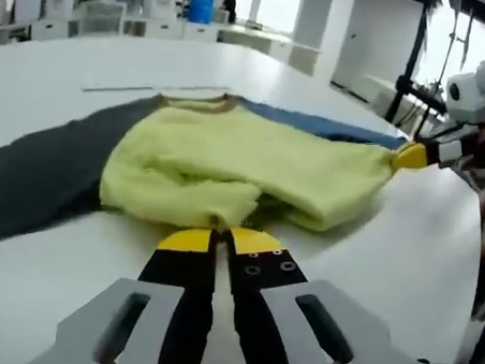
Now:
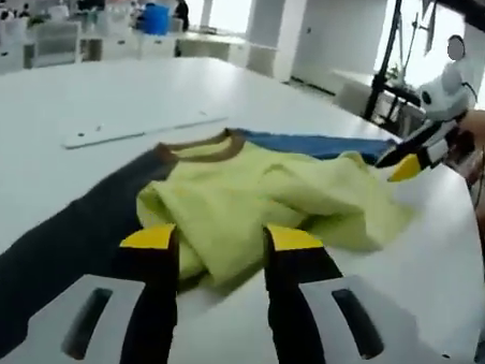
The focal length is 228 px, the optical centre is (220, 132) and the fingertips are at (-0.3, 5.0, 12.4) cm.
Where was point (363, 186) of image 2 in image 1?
[355, 167]
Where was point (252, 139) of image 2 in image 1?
[248, 105]
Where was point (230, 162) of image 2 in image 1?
[217, 117]
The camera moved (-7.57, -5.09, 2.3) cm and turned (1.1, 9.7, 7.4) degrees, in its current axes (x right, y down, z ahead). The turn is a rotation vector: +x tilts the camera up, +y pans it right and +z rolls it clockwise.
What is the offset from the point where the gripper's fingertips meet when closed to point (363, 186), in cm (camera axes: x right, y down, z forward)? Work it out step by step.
Same point in image 1: (355, 167)
Lens distortion: too large to triangulate
Estimated depth ≈ 26.8 cm
Right of the camera ≈ 20.0 cm
Down from the camera ≈ 7.5 cm
From the fingertips = (right, down, depth) − fingertips = (20.0, 7.5, 26.8) − (-0.3, 5.0, 12.4) = (20.3, 2.5, 14.4) cm
Between the fingers? no
